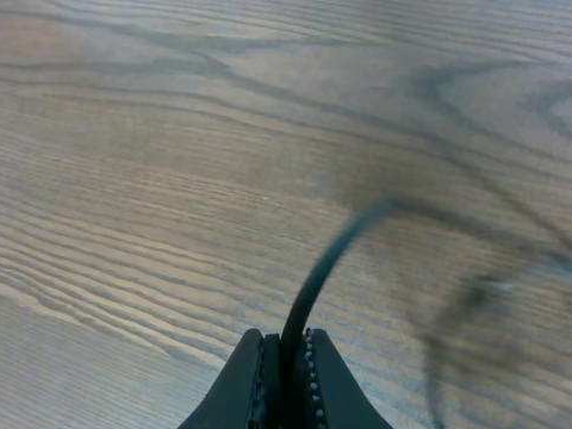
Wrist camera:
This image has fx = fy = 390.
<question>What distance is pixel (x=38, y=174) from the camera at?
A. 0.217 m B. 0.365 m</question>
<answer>B. 0.365 m</answer>
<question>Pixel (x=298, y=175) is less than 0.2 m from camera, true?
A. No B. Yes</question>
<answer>A. No</answer>
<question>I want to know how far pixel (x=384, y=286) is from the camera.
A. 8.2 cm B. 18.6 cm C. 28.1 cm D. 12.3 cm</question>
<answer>C. 28.1 cm</answer>
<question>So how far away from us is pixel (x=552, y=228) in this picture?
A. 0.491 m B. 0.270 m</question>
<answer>B. 0.270 m</answer>
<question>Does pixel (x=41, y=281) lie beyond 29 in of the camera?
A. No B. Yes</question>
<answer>A. No</answer>
